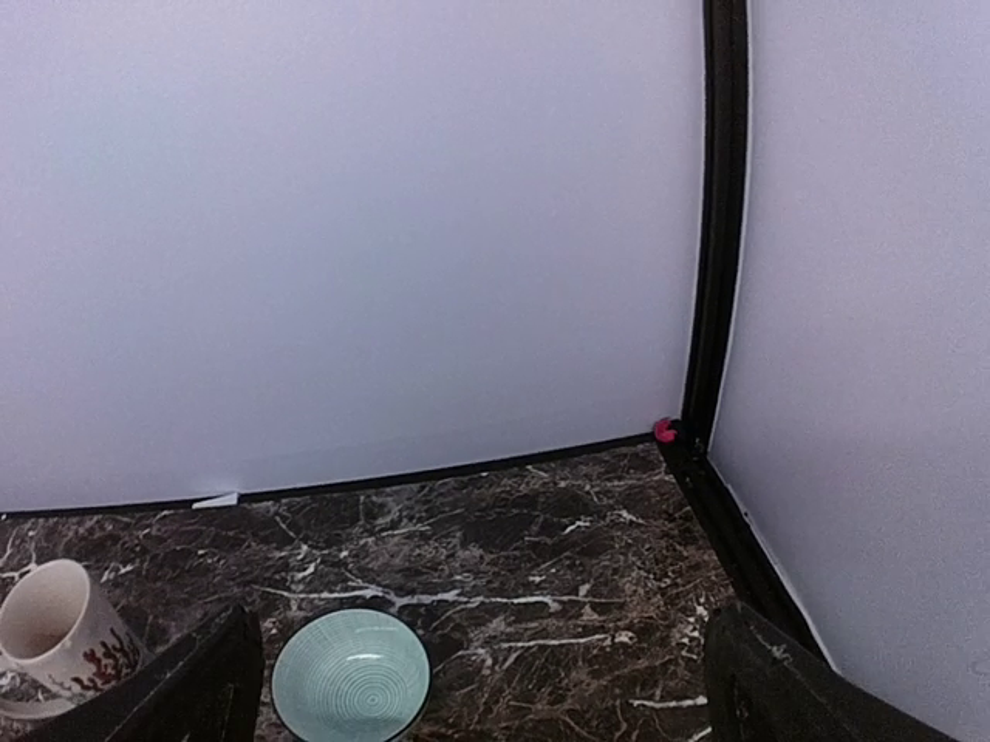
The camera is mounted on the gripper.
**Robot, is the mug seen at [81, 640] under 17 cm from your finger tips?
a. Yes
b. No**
b.

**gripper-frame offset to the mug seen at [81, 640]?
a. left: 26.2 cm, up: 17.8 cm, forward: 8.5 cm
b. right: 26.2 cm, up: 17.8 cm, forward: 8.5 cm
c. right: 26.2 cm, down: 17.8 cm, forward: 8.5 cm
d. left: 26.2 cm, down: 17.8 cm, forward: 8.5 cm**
d.

